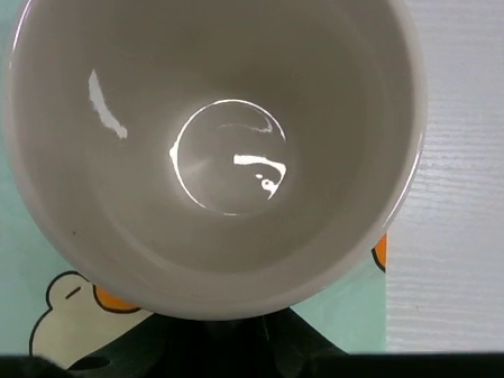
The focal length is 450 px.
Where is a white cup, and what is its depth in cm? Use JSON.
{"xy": [216, 104], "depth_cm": 13.7}
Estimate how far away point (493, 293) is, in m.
0.188
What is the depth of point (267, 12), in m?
0.102
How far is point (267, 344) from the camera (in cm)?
8.5
